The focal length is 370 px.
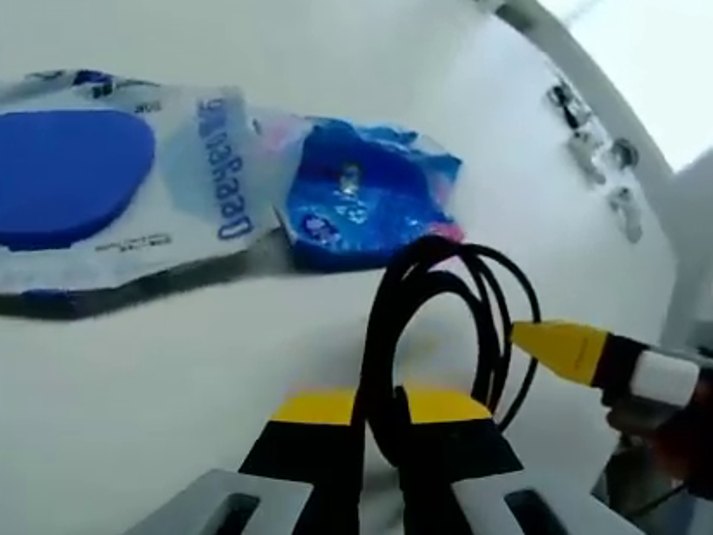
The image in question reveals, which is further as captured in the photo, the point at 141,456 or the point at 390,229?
the point at 390,229

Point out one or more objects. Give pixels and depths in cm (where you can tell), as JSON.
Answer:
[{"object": "blue-and-white wipes pack", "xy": [47, 180]}, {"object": "white table", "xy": [298, 28], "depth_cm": 28.4}, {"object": "blue tissue pack", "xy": [357, 193], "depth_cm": 20.9}, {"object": "coiled black cable", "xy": [433, 322]}]

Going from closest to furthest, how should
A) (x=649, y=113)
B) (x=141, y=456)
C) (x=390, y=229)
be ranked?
(x=141, y=456) < (x=390, y=229) < (x=649, y=113)

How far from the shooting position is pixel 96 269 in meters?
0.116

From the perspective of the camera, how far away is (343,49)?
0.306 metres

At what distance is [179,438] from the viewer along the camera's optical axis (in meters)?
0.119

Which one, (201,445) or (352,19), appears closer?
(201,445)

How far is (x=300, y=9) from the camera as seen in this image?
0.303m

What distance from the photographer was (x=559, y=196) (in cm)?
44.1

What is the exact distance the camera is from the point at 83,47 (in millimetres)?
154

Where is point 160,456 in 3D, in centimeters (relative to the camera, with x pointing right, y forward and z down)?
(-7.4, 11.1, 7.3)

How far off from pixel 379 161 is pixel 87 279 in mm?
168

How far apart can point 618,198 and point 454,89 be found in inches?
20.45

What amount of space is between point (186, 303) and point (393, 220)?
12.8 centimetres

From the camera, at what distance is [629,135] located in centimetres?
156.6

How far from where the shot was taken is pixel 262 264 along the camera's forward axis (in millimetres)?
172

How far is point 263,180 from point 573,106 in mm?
1043

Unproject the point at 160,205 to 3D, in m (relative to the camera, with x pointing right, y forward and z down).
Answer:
(-0.088, 0.145, -0.026)
